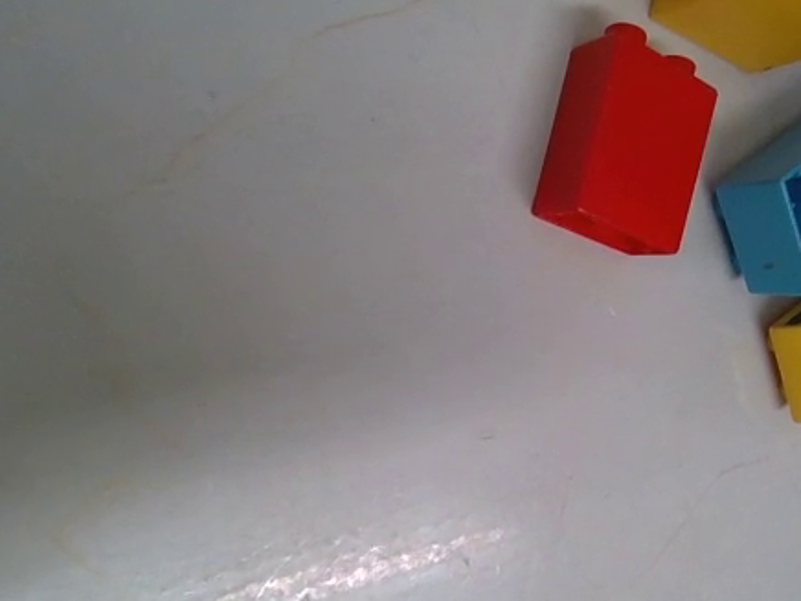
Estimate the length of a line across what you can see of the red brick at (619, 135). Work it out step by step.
True size ≈ 3.5 cm
Endpoints: (553, 119), (702, 157)
Size in pixels = √((702 - 553)² + (157 - 119)²) = 154 px
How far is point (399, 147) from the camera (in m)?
0.14
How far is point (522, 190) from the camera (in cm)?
15.8
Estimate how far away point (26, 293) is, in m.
0.12
